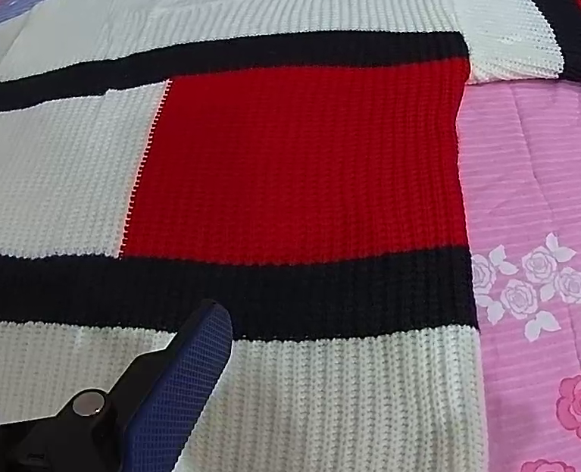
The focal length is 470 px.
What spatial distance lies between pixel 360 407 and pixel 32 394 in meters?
0.208

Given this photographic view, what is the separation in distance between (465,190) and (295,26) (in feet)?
0.679

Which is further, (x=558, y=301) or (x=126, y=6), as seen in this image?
(x=126, y=6)

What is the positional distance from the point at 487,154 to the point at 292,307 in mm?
169

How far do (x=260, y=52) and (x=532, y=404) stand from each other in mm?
323

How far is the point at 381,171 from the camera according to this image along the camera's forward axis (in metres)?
0.288

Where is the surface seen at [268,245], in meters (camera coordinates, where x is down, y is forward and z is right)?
(0.006, 0.280, -0.013)

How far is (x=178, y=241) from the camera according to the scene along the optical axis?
29.0 cm

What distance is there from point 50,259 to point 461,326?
10.61 inches

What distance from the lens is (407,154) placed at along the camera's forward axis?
0.959 ft

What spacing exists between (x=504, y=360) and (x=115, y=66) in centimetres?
38.8

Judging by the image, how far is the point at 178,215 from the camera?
29.9cm

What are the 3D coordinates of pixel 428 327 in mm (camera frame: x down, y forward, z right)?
(50, 240, 71)

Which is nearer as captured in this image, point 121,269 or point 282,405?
point 282,405

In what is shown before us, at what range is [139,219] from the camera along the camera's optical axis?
11.95 inches

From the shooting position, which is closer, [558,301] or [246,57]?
[558,301]

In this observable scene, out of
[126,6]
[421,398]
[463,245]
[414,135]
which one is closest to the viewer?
[421,398]

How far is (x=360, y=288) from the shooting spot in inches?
10.17

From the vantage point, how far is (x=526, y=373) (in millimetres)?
225

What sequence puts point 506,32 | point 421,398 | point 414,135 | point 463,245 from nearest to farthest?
1. point 421,398
2. point 463,245
3. point 414,135
4. point 506,32

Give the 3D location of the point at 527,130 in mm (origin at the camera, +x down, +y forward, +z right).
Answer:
(-75, 303, 170)

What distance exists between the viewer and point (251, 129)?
326 mm

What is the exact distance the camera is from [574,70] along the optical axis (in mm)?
314
